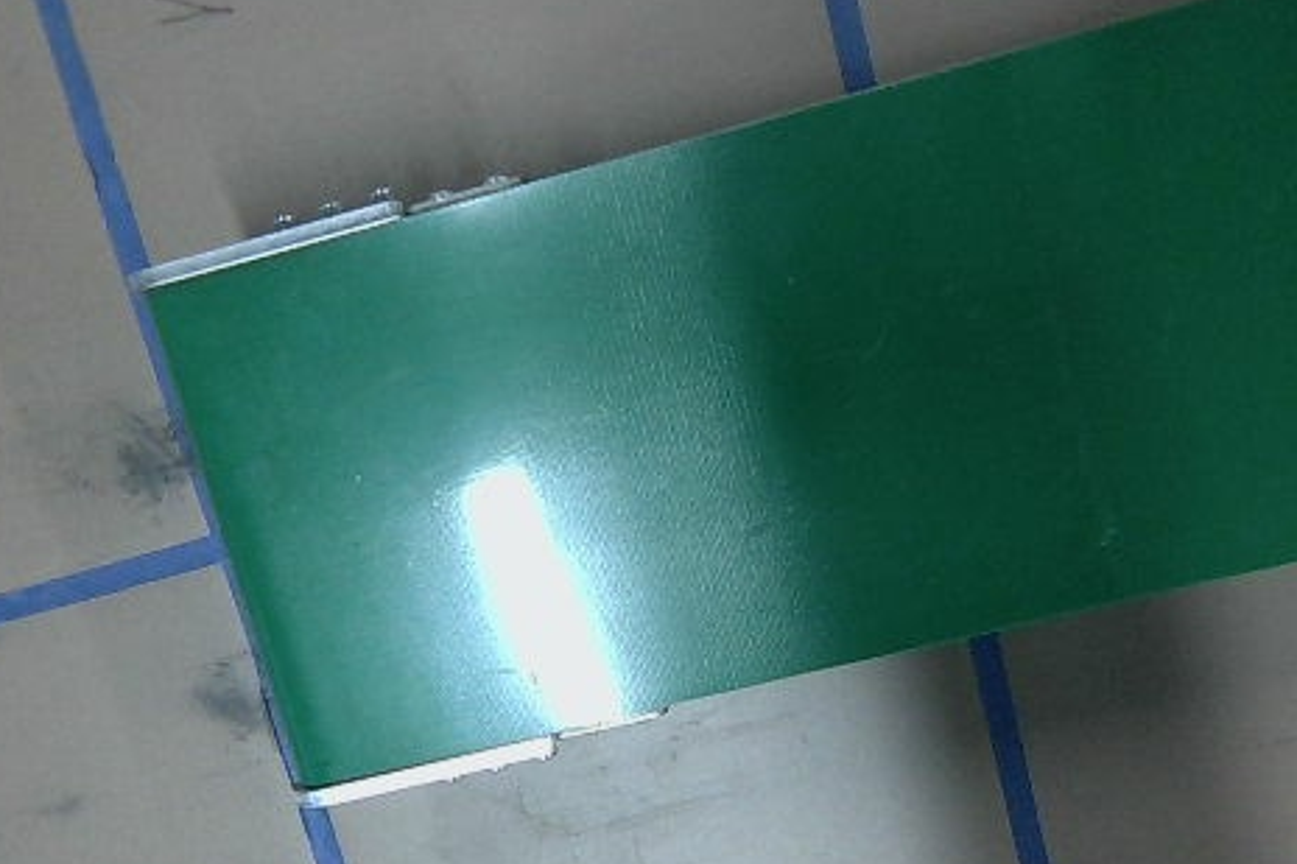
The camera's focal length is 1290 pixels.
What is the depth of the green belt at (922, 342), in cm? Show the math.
True size ≈ 14.9 cm
Edge pixels: (858, 96), (997, 626)
Size in the image = √((997 - 858)² + (626 - 96)²) = 548 px
Depth = focal length × true size / size in the image = 1290 × 14.9 / 548 = 35.1 cm
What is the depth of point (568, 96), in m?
0.409
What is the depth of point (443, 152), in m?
0.415
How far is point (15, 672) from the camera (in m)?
0.457
